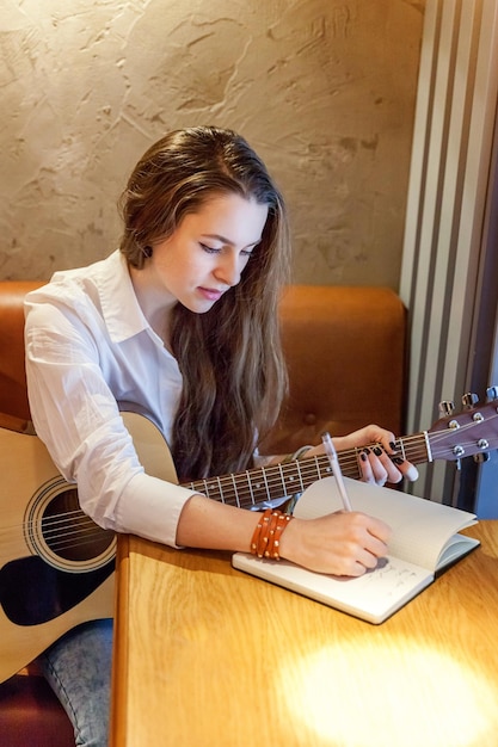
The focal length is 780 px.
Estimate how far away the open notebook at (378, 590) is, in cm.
101.9
